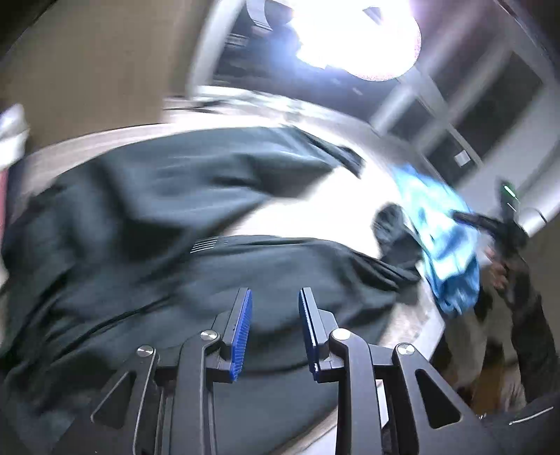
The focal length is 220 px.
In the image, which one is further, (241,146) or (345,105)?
(345,105)

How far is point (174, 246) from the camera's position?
215 mm

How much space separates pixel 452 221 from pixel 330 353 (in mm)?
584

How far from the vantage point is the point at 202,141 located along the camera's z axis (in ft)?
1.054

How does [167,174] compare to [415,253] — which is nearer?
[167,174]

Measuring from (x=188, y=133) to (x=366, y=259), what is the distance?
0.365 m

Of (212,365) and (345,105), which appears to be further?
(345,105)

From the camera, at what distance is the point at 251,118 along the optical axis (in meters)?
0.469

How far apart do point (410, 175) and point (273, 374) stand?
0.710 meters

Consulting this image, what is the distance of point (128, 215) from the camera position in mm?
196

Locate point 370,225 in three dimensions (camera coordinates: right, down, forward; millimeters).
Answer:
(203, -18, 433)

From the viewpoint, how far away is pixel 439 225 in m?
0.450

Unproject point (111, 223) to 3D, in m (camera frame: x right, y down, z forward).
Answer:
(-0.184, -0.012, 0.190)

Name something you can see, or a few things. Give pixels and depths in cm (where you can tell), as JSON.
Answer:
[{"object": "blue garment", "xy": [445, 245], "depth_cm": 42.0}, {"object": "dark garment", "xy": [147, 217]}]

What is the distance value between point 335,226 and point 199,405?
0.367 meters

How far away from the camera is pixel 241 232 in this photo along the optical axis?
0.956ft

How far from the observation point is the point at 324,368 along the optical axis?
0.062 m

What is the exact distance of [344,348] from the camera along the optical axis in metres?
0.067
